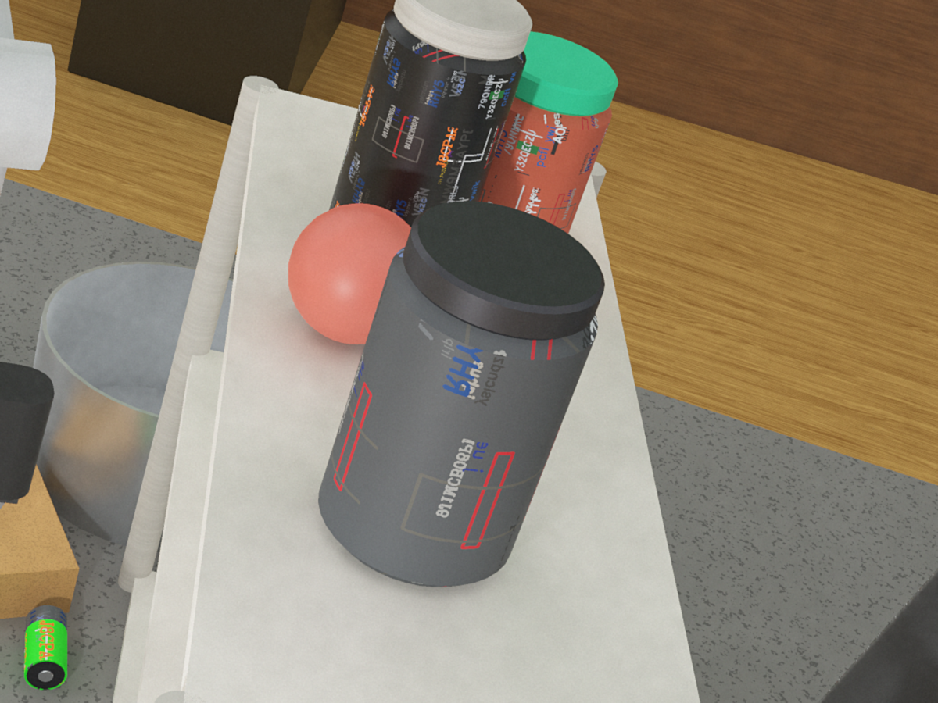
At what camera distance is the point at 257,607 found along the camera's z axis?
0.698 m

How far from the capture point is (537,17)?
3.768m

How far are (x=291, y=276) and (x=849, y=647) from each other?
0.752 metres

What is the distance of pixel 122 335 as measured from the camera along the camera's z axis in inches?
55.68

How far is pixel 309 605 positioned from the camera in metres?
0.707

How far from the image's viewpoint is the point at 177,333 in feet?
4.682

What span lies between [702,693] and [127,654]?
0.420 m

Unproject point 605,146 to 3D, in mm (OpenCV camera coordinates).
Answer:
(267, -402, 3654)

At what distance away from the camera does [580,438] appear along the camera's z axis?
2.815ft

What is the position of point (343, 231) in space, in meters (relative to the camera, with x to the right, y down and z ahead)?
(-0.056, -0.054, 0.832)

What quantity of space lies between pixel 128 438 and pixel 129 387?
20.4 centimetres

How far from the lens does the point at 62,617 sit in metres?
1.184

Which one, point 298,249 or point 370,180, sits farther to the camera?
point 370,180

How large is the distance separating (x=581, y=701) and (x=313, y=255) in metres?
0.244

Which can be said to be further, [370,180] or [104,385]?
[104,385]

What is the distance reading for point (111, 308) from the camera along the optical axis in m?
1.393
